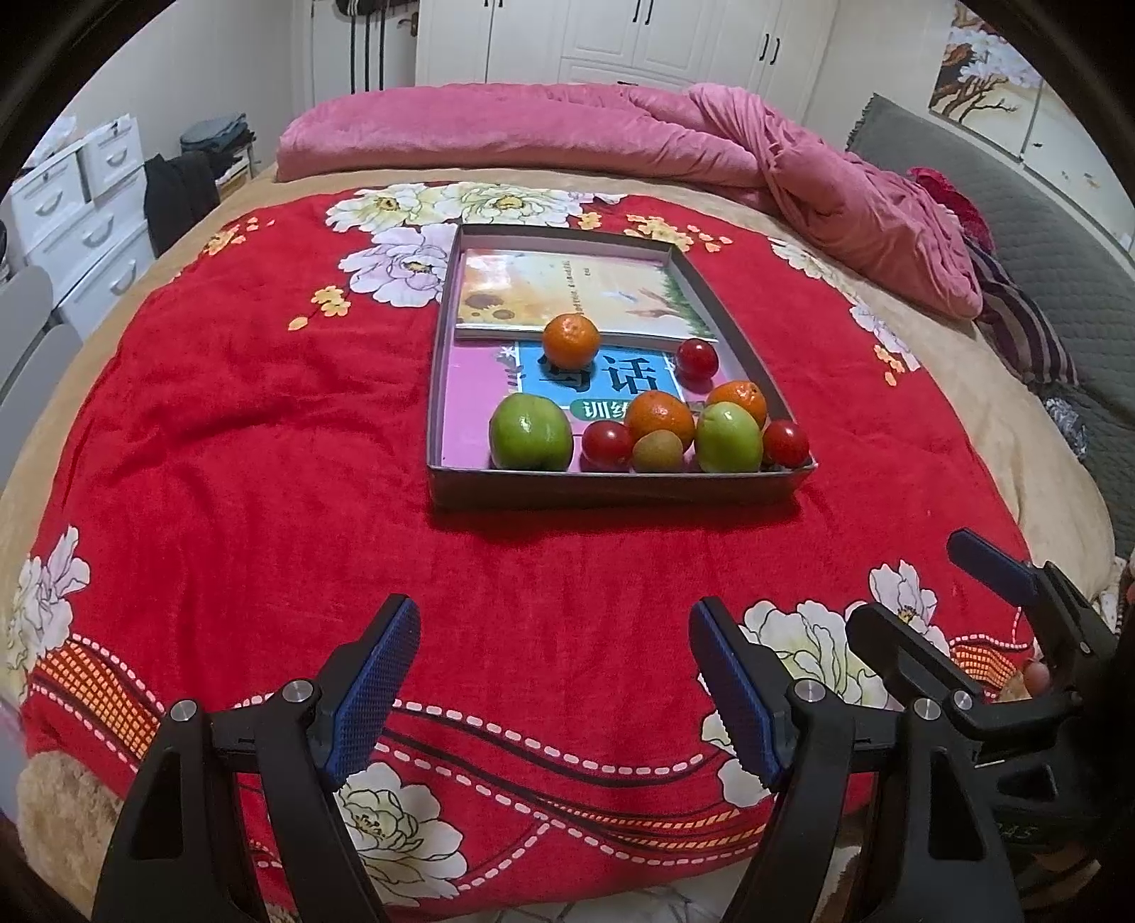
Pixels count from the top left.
Question: 7 centimeters of clearance, enough for the green apple? Write 1 for yes and 0 for no.
Answer: 1

Question: Find the distance between the pink duvet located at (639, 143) and the camera. In centimeters, please. Leave out the unit.
Answer: 60

Question: How far back from the lens is the grey shallow box? In centimeters, please. Leave out the unit.
Answer: 22

Question: Length of the straight line joining the kiwi located at (658, 451) and the grey shallow box located at (611, 487)? In centimeters, please. Leave out the unit.
Answer: 3

Question: What's the as-the-crow-flies distance from the pink duvet to the green apple located at (530, 432)? In centimeters, please. Leave out the unit.
Answer: 72

